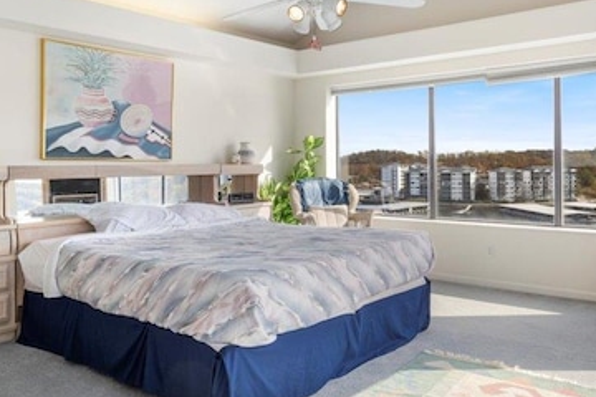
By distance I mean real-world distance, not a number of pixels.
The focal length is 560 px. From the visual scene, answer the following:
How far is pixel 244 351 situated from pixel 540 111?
4.42 m

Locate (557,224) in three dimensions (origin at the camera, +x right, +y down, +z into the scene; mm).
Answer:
(2613, 255, 5728)

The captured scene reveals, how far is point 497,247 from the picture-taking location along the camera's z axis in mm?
5898

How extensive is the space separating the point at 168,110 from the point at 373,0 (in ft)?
9.51

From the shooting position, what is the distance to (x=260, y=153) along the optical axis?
696 centimetres

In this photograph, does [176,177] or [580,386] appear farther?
[176,177]

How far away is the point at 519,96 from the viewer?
19.5 ft

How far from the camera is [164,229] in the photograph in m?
4.60

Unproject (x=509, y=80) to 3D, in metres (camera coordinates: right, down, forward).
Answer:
(2.15, -1.21, 5.74)

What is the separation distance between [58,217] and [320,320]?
251 cm

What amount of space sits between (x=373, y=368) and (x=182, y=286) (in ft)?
4.49

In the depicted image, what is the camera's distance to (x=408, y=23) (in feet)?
20.4

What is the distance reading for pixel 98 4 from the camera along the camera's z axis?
4808 millimetres

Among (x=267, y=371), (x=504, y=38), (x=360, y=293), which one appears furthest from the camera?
(x=504, y=38)

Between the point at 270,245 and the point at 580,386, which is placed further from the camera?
the point at 270,245

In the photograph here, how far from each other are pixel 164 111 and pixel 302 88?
228 centimetres

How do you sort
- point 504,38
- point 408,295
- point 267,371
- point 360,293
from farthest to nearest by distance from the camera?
point 504,38 → point 408,295 → point 360,293 → point 267,371

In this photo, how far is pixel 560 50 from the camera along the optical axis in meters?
5.38

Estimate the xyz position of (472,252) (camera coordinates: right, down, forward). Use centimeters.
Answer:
(187, 57, 607)

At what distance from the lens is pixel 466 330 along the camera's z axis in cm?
437

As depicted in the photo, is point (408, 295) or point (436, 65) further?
point (436, 65)

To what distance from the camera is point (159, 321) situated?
115 inches

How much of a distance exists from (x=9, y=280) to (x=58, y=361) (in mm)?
814
